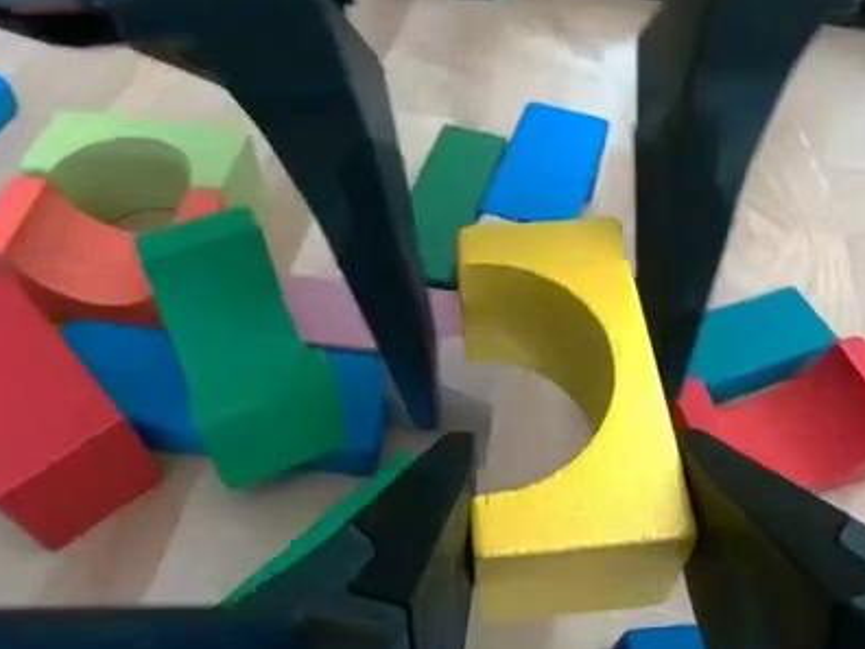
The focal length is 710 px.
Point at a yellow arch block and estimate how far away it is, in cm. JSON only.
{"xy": [579, 536], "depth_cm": 9.1}
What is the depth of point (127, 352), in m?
0.184
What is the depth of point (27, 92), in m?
0.273
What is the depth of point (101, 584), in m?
0.162
